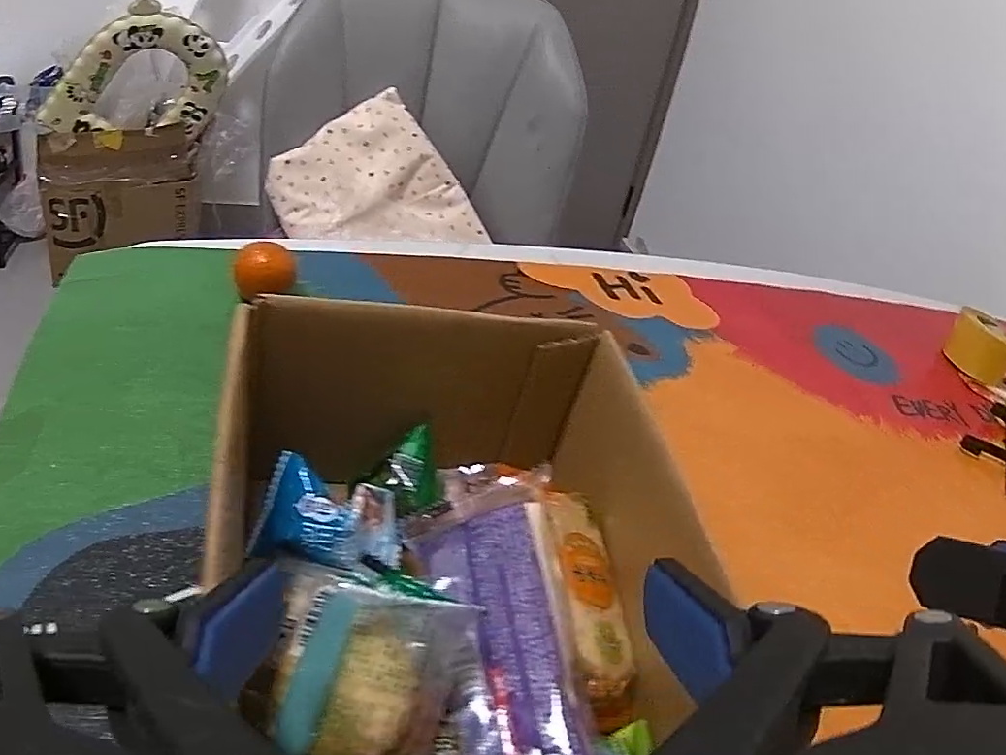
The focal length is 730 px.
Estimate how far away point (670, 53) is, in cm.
189.9
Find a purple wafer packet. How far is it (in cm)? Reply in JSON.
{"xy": [522, 583], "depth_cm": 23.5}
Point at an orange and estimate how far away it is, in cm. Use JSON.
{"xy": [262, 269], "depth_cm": 45.2}
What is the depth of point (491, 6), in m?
0.993
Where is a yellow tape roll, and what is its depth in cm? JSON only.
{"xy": [983, 342], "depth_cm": 58.9}
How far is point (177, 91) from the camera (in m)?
1.460
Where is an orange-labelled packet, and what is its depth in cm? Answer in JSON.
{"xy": [588, 576], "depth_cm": 26.6}
